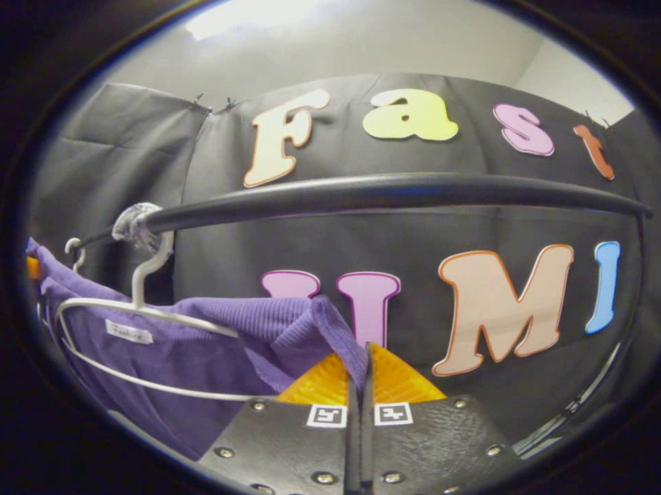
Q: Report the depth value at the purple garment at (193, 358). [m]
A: About 0.145 meters from the camera.
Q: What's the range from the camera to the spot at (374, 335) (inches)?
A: Roughly 15.5 inches from the viewpoint.
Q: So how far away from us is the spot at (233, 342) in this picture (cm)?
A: Roughly 15.7 centimeters.
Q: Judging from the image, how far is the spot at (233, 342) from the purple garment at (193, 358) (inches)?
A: My estimate is 1.9 inches.
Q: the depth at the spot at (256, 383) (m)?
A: About 0.157 meters from the camera.
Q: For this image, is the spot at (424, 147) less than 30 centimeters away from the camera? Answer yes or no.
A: no
